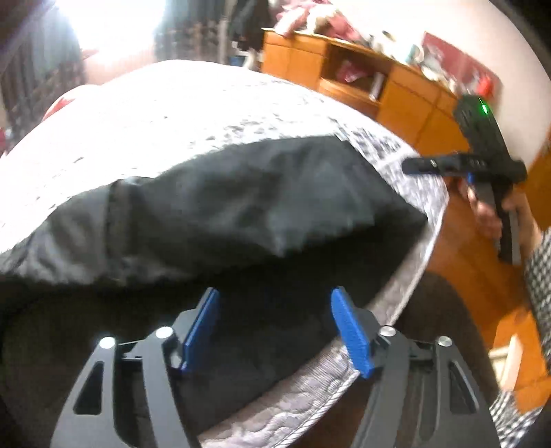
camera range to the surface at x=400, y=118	119.4 centimeters.
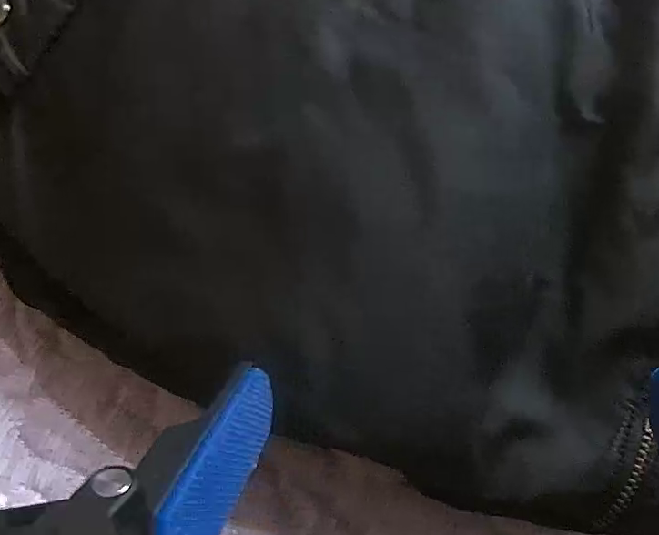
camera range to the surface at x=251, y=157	14.0 centimeters.
